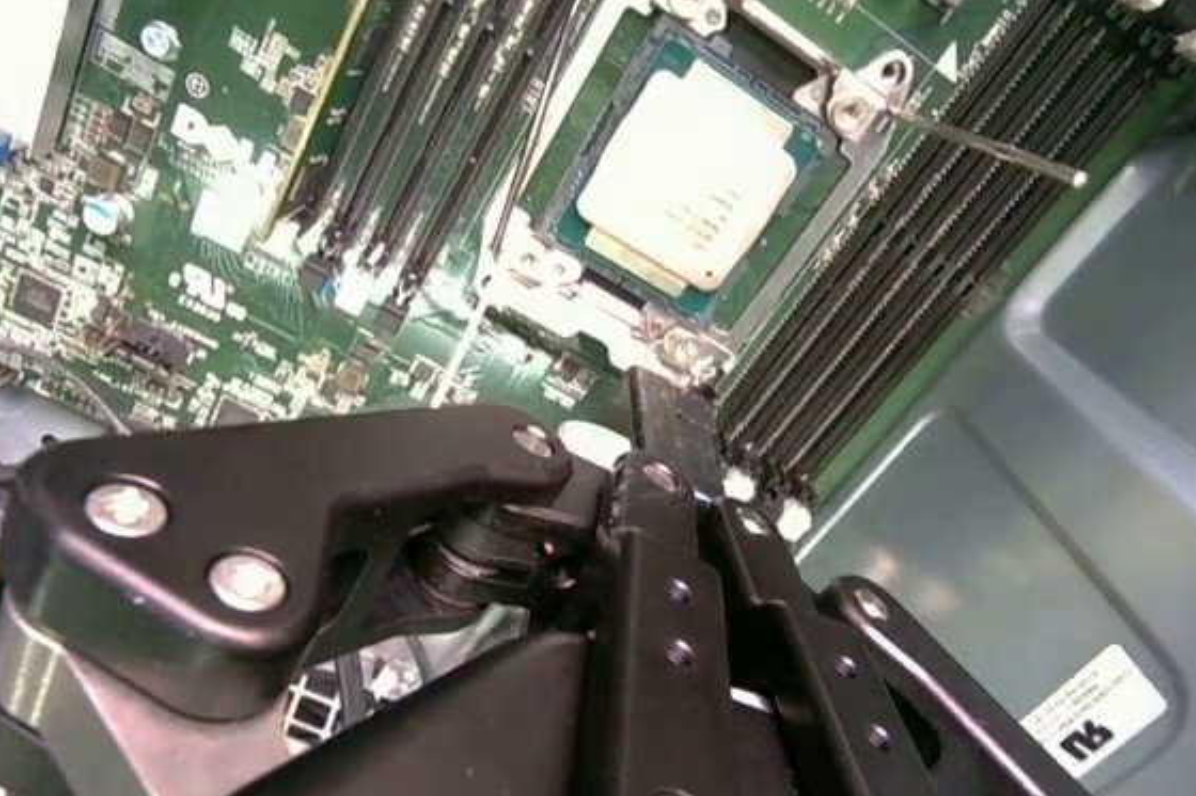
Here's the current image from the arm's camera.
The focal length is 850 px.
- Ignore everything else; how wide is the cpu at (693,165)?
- 4.2 cm
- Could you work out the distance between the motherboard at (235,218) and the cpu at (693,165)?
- 11.5 cm
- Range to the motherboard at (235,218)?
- 21.3 cm
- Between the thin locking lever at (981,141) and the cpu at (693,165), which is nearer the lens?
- The thin locking lever
